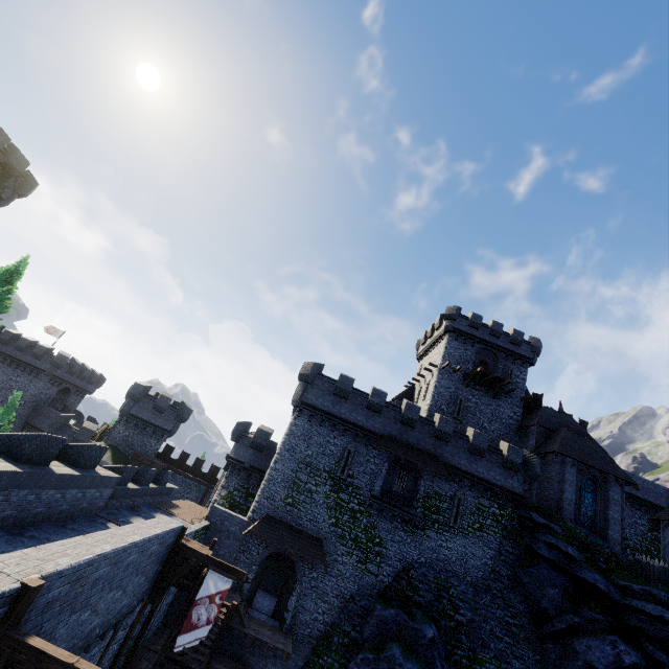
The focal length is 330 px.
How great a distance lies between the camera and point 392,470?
2695 centimetres

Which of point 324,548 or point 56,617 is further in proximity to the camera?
point 324,548

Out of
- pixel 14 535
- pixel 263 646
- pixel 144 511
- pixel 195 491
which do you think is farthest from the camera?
pixel 195 491

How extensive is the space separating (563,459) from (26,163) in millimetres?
51930

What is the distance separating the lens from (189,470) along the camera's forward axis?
39.0m

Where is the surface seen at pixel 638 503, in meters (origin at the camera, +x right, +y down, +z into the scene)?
(36.48, 20.28, 40.19)

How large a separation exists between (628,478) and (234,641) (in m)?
32.7

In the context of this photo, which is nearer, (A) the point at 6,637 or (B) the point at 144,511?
(A) the point at 6,637

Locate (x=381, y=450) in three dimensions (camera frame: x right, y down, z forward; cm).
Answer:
(377, 937, 2714)

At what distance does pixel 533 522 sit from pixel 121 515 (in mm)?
27668

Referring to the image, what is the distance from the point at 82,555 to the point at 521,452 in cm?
2931

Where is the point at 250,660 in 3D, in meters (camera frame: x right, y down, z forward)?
(-5.25, 20.32, 20.88)

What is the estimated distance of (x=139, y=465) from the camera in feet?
119

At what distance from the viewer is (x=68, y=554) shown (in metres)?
7.62

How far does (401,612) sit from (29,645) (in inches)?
858

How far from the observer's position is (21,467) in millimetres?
9969

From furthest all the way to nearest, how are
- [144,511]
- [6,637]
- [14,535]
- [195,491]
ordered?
[195,491], [144,511], [14,535], [6,637]

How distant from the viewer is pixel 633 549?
38.0 m

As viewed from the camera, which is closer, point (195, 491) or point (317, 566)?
point (317, 566)

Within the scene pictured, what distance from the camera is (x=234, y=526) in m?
23.7

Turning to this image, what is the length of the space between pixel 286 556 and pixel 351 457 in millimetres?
8210

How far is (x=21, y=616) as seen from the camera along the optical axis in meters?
5.88

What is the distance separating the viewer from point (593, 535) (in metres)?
26.2
